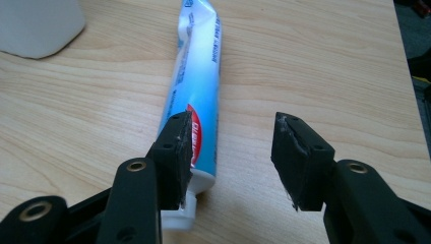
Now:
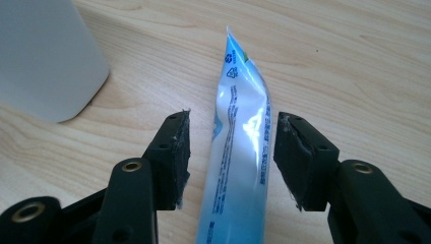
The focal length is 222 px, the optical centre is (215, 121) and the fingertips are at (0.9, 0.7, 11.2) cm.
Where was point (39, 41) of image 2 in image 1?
out of view
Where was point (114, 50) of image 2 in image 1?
[90, 12]
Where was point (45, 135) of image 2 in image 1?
[24, 69]
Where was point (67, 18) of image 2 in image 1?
out of view
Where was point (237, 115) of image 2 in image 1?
[193, 27]
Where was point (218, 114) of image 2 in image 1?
[179, 37]
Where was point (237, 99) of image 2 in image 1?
[194, 21]
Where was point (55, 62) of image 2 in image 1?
out of view
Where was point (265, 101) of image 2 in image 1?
[215, 15]
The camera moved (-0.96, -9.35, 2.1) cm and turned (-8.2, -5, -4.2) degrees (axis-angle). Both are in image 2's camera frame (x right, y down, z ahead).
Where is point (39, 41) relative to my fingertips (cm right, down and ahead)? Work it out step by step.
In image 1: out of view, so can't triangulate
Estimated depth ≈ 12.3 cm
Right of the camera ≈ -9.9 cm
Down from the camera ≈ -4.5 cm
From the fingertips = (right, down, depth) - fingertips = (-9.9, -4.5, 12.3) - (0.9, 0.7, 11.2) = (-10.8, -5.2, 1.1) cm
Is that point where the fingertips would close? no
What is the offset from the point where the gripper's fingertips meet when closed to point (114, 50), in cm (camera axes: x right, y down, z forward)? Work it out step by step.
In image 1: (90, 12)
Lens distortion: small
Without the rotation = (90, 12) rotated by (8.2, 5, 4.2) degrees = (115, -33)
Parallax in y = -33 - 50 = -83 px
Pixels from centre = -33 - 121 = -154 px
Depth = (focal length * move down - pixels from centre * move ahead) / parallax = (222 * (-9.35) - (-154) * 2.1) / (-83) = (-2075.7 - (-323.4)) / (-83) = -1752.3 / (-83) = 21.1 cm
Right of the camera = (x - centre x) * depth / focal length = (114 - 215) * 21.1 / 222 = -9.6 cm
Down from the camera = (y - centre y) * depth / focal length = (50 - 121) * 21.1 / 222 = -6.7 cm
From the fingertips = (right, down, depth) - fingertips = (-9.6, -6.7, 21.1) - (0.9, 0.7, 11.2) = (-10.5, -7.4, 9.9) cm
Is that point where the fingertips would close? no
